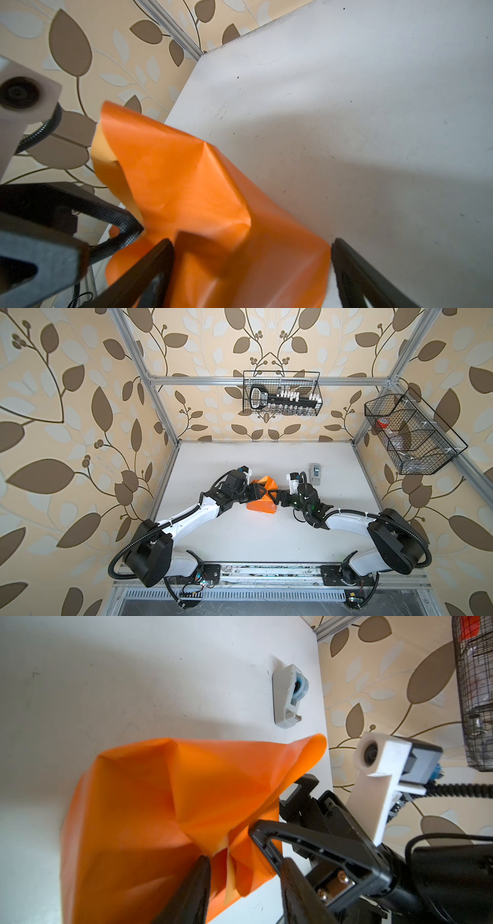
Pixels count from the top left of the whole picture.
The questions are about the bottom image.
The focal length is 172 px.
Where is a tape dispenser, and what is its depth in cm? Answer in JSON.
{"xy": [286, 696], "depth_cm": 36.4}
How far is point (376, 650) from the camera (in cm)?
55.1
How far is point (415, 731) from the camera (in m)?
0.506
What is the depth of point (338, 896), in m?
0.127
